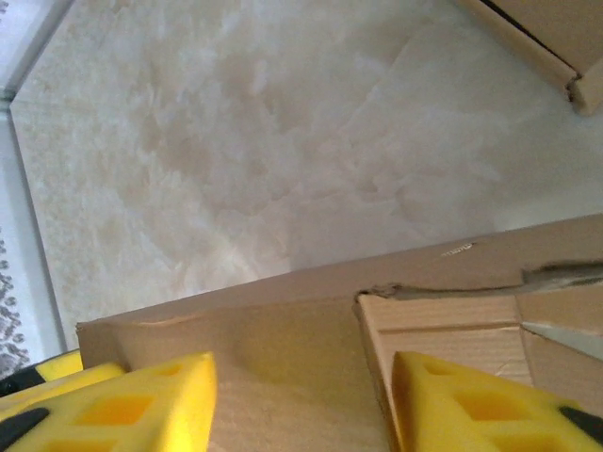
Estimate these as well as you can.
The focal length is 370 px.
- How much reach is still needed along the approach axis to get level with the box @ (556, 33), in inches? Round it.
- 3 inches
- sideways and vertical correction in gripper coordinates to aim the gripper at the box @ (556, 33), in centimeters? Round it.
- right 9 centimeters / up 8 centimeters
